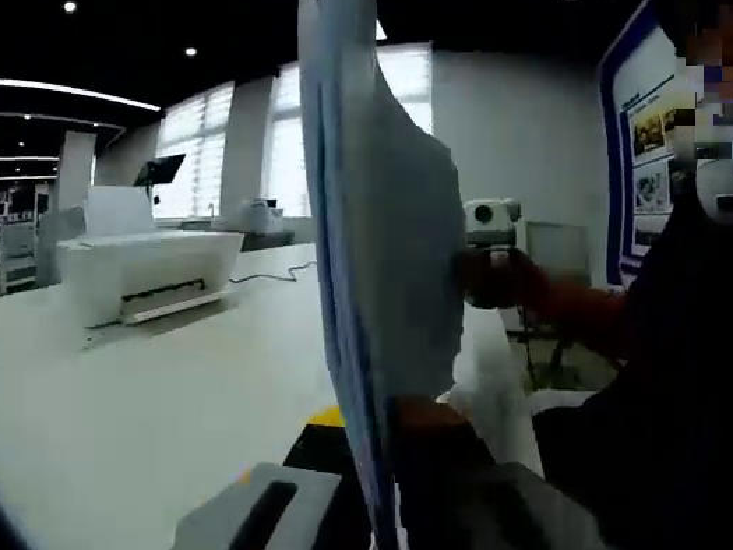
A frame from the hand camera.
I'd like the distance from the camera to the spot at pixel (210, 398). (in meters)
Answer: 0.257
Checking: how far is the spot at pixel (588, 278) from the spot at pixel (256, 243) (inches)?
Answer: 100.6
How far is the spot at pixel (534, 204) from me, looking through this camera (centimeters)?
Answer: 211.7
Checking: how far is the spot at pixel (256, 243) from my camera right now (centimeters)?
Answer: 244.6
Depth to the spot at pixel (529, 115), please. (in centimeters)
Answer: 199.4
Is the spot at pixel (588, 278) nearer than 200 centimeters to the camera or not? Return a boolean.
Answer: true
